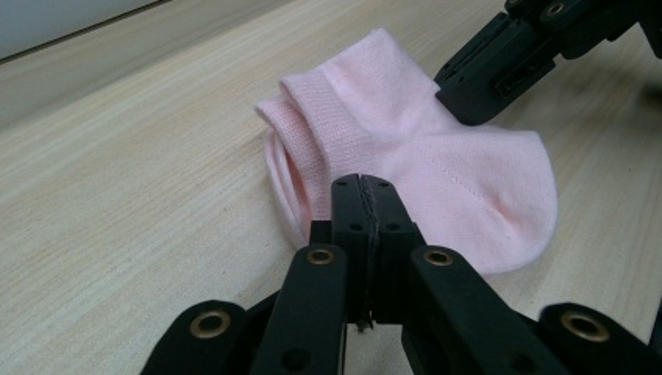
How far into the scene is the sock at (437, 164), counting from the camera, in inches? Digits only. 4.4
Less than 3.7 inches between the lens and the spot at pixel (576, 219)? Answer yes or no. No.
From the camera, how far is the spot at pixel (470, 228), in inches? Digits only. 3.9
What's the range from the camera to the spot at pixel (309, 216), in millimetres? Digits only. 108
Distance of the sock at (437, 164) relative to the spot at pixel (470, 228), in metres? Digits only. 0.023
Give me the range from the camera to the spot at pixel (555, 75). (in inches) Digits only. 7.3
